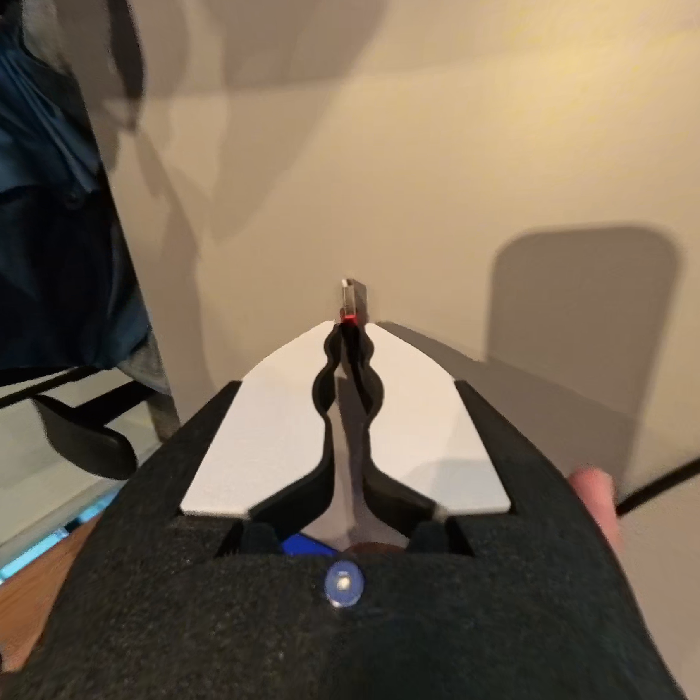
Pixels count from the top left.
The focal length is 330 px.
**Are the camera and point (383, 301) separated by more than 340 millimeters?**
No

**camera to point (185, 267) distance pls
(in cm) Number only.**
19.2

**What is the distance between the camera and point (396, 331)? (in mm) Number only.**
141

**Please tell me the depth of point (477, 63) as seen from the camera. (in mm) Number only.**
94

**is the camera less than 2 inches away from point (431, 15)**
No

